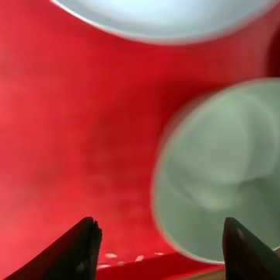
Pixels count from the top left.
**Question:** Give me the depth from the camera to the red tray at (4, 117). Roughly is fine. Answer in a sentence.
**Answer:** Along the camera's viewing axis, the red tray at (4, 117) is 6 in out.

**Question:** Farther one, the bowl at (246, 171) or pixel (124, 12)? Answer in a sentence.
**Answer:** Between the bowl at (246, 171) and pixel (124, 12), the object deeper in the scene is the bowl at (246, 171).

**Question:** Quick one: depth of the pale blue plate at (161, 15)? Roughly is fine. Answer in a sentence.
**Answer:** Looking through the camera, the pale blue plate at (161, 15) is about 6 in away.

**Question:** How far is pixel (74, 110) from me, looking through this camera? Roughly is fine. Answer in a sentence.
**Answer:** Pixel (74, 110) lies at roughly 6 in from the camera.

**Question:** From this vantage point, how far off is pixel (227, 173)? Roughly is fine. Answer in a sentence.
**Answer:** Measured from the camera, pixel (227, 173) is 7 in away.

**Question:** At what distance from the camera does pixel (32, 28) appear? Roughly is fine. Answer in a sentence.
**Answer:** In camera coordinates, pixel (32, 28) has a depth of 6 in.

